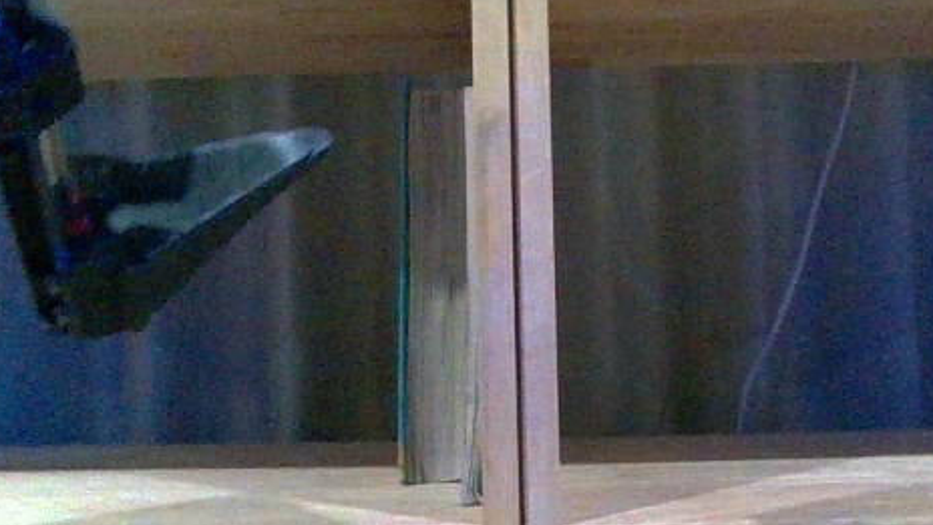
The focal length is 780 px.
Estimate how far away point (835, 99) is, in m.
0.714
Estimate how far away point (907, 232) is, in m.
0.850
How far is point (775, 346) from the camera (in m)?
0.702
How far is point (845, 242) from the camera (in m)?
0.820
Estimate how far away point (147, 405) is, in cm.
79.8
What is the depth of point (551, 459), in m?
0.385
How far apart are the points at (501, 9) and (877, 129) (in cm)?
58.6
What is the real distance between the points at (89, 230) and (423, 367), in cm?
28.6
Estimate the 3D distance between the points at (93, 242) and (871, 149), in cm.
82.3
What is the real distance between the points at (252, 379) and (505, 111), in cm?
54.6
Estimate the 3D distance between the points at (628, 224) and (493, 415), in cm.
48.8
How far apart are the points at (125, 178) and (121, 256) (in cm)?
3.1
